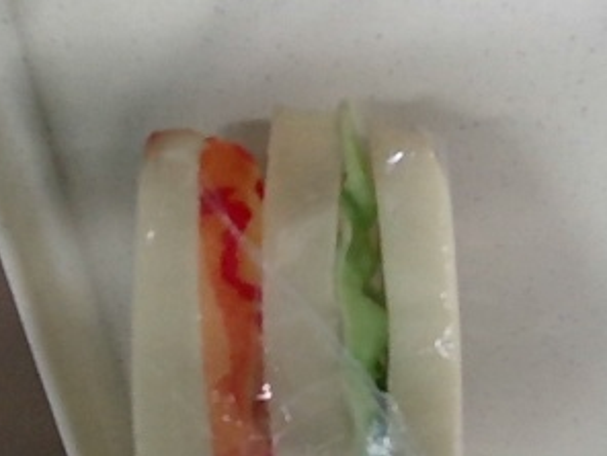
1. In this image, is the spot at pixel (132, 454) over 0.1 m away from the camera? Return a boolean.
true
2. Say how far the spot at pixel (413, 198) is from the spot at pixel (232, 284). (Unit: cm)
around 3.0 cm
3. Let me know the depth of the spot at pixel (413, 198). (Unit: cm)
around 12.3 cm
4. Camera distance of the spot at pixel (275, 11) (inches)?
around 5.8 in
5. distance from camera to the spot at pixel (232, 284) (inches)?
around 4.6 in
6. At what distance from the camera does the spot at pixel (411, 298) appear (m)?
around 0.115 m
